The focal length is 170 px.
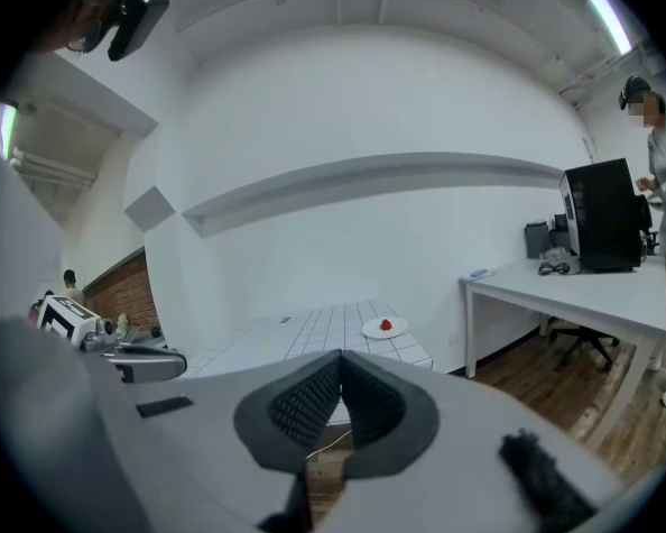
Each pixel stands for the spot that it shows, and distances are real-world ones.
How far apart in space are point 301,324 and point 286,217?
1.908 feet

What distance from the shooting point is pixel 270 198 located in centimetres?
91.8

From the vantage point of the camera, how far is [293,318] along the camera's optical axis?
0.858m

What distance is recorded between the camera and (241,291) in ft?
3.178

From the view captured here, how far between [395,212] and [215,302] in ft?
4.066

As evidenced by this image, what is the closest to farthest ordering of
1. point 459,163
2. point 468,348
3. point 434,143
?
point 434,143
point 459,163
point 468,348

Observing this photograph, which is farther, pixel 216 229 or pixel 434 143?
pixel 216 229

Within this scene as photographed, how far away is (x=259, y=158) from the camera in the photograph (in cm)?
74.9

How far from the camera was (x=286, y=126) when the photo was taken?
728mm

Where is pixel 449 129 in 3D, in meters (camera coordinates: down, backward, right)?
(-0.782, -0.675, 0.646)

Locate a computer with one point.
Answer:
[599, 217]

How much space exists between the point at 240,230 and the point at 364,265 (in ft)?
2.492

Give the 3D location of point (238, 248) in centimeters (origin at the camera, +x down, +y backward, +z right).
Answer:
(-10.7, -95.1, -57.0)

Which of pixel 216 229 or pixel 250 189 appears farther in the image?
pixel 216 229

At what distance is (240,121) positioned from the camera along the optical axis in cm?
73.8

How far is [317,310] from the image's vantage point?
913 millimetres

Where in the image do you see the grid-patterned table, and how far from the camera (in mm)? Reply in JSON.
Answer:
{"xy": [310, 329], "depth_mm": 670}

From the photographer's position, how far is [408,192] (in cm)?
86.7

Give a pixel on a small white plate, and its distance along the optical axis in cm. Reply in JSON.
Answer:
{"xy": [373, 331], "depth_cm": 52.6}

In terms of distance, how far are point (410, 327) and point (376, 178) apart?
89.2 centimetres
